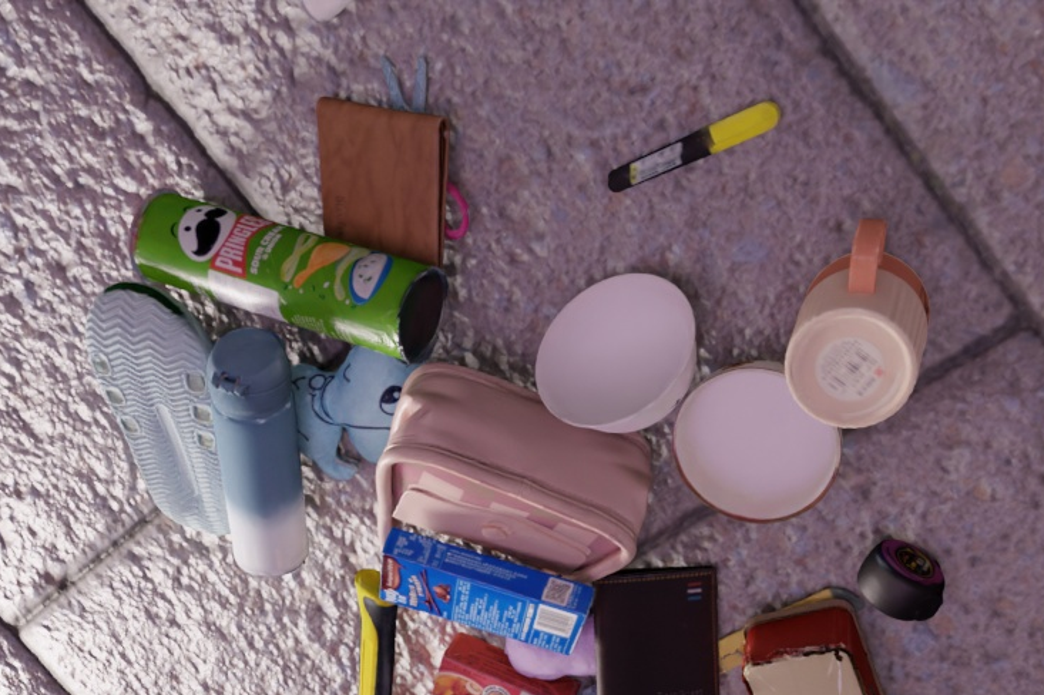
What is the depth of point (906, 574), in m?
0.90
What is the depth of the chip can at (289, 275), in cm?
94.2
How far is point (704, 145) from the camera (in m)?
0.84
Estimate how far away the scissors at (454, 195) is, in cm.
91.9
